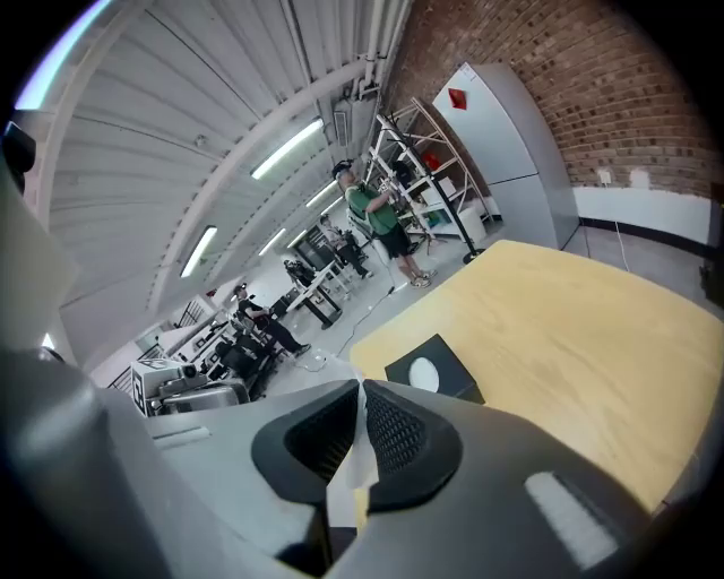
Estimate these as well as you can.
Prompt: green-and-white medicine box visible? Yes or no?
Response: no

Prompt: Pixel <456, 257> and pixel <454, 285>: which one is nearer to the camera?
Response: pixel <454, 285>

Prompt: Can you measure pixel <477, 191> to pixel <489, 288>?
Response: about 2.37 m

